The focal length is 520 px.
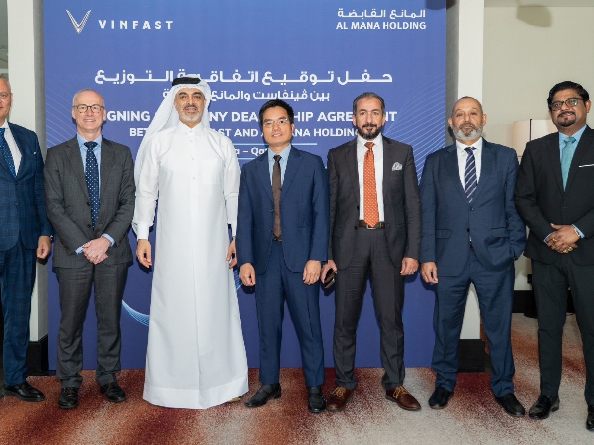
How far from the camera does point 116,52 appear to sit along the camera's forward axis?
12.1 ft

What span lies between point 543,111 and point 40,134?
17.7 feet

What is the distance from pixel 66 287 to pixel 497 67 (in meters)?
5.24

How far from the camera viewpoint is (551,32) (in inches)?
240

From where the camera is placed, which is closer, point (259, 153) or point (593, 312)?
point (593, 312)

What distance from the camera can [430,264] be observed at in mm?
3190

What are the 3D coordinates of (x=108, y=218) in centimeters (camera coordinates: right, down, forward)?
(-118, -3, 320)

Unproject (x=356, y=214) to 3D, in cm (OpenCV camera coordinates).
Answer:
(36, -5, 315)

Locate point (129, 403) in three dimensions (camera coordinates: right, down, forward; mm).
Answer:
(-1049, 1133, 3212)

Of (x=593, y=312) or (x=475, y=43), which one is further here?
(x=475, y=43)

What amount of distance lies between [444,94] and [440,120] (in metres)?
0.19

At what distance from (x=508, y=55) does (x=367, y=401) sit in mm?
4627

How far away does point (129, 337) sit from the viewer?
383 cm

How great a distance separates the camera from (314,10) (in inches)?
149

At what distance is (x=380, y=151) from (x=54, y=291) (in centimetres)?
254

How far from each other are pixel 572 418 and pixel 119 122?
3.52 metres

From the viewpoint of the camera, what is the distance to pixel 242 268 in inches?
124

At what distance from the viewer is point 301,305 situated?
10.3 ft

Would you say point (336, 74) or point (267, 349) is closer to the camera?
point (267, 349)

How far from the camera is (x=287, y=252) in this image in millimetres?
3089

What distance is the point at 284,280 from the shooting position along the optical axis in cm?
316
